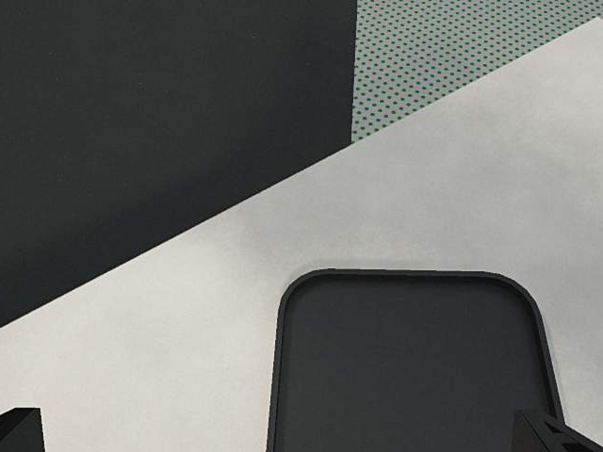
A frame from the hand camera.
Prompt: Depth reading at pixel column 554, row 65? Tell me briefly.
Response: Looks like 37.0 centimeters.

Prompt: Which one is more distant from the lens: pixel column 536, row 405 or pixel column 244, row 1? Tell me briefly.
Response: Probably pixel column 244, row 1.

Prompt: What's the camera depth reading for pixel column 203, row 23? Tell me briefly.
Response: Looks like 60.0 centimeters.

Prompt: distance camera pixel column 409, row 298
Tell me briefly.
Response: It's 26.9 centimeters away.

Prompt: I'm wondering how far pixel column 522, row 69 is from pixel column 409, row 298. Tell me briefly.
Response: About 21.1 centimeters, straight-line.

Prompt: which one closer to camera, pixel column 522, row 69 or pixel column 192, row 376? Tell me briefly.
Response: That's pixel column 192, row 376.

